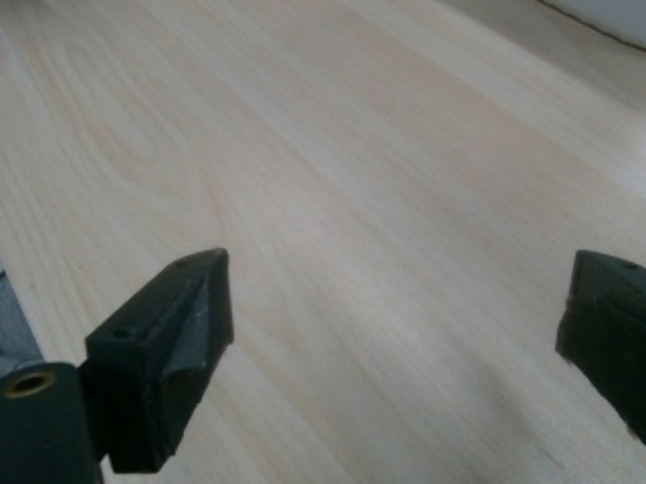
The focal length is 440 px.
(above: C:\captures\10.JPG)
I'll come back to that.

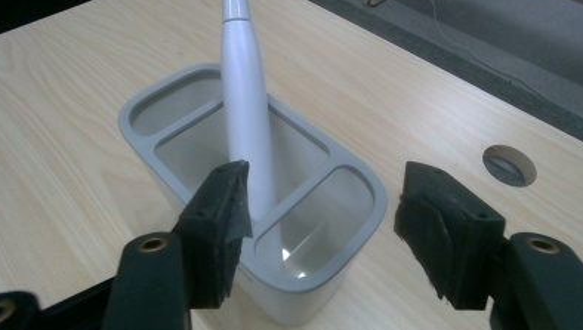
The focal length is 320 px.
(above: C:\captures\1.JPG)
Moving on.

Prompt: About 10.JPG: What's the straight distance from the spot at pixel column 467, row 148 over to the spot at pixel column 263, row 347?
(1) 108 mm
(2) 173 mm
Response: 1

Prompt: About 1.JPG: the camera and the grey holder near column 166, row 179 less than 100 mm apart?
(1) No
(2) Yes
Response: 1

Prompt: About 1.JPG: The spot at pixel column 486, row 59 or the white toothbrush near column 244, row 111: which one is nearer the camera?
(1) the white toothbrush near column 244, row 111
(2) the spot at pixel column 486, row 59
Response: 1

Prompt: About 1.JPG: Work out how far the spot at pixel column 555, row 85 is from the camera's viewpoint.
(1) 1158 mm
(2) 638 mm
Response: 1

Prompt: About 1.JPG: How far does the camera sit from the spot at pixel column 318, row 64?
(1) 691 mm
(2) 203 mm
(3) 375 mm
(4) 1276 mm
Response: 3

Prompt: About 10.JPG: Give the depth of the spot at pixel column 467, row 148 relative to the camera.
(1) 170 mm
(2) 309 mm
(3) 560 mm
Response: 1

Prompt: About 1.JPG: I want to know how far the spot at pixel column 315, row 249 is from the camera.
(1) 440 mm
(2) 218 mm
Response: 2

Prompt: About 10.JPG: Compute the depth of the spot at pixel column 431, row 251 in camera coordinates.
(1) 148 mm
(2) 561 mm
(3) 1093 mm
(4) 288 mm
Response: 1

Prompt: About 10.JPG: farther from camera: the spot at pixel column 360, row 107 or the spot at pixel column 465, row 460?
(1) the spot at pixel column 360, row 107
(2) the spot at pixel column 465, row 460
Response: 1

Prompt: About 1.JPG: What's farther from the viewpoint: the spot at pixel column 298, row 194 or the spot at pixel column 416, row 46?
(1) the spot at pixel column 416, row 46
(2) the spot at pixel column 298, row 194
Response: 1

